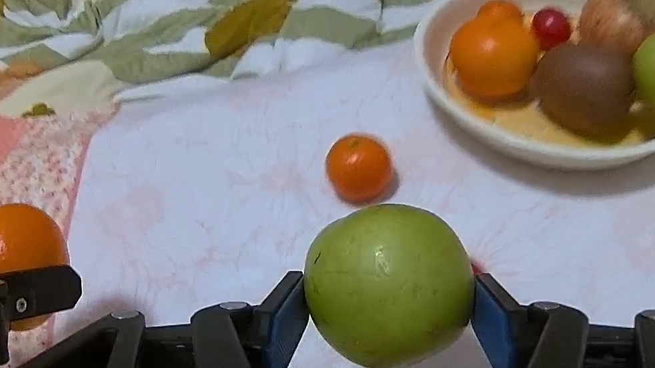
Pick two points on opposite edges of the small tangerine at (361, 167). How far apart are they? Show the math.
Physical size: about 3.7 cm
Edge pixels: (327, 179), (392, 158)
Size in pixels = sqrt((392 - 327)^2 + (179 - 158)^2) = 68 px
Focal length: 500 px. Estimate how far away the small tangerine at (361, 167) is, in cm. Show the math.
Depth = focal length * physical size / size in pixels = 500 * 3.7 / 68 = 27.2 cm
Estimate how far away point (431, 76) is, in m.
0.297
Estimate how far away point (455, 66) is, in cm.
31.1
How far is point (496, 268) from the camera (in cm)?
24.7
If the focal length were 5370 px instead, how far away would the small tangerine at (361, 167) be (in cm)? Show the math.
Depth = focal length * physical size / size in pixels = 5370 * 3.7 / 68 = 292.2 cm
